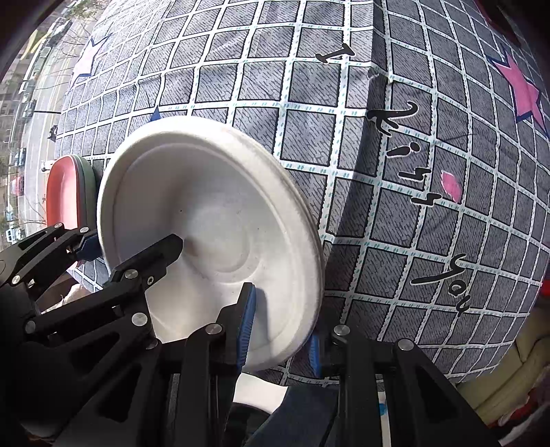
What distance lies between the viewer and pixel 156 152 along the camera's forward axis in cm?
11.1

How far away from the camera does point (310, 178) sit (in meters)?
0.197

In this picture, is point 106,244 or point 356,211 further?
point 356,211

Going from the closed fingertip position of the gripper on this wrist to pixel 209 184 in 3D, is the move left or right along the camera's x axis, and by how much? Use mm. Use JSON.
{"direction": "left", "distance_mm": 45}

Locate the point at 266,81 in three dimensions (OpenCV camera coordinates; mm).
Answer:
(-10, -160, 180)

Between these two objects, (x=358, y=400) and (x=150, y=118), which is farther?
(x=150, y=118)

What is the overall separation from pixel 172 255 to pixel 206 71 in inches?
8.38

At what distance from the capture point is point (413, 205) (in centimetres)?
18.4

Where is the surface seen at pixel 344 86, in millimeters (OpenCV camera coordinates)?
(68, -146, 164)

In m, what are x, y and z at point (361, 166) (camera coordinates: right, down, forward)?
(0.079, -0.063, 0.178)

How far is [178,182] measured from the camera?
13.3cm

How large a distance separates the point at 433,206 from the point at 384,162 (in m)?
0.074

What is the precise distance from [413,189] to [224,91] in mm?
228

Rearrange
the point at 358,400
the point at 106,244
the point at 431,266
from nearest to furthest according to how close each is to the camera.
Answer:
the point at 358,400, the point at 106,244, the point at 431,266

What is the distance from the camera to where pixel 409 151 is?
171 mm

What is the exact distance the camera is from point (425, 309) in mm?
203

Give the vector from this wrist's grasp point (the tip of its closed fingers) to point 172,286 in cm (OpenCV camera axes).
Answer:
(-8.8, 0.7, 2.9)

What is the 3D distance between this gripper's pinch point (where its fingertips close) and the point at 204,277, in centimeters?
6.7

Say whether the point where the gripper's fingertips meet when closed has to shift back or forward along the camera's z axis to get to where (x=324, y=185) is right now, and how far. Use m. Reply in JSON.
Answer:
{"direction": "forward", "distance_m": 0.064}

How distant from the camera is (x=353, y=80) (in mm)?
159

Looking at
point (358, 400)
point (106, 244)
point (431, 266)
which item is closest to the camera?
point (358, 400)

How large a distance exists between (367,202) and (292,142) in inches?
3.69

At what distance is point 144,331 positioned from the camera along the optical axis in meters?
0.064

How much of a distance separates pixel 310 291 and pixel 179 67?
0.971 ft

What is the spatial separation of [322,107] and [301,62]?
59 mm

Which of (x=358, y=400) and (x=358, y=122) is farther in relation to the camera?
(x=358, y=122)

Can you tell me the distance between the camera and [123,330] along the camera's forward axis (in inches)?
2.38
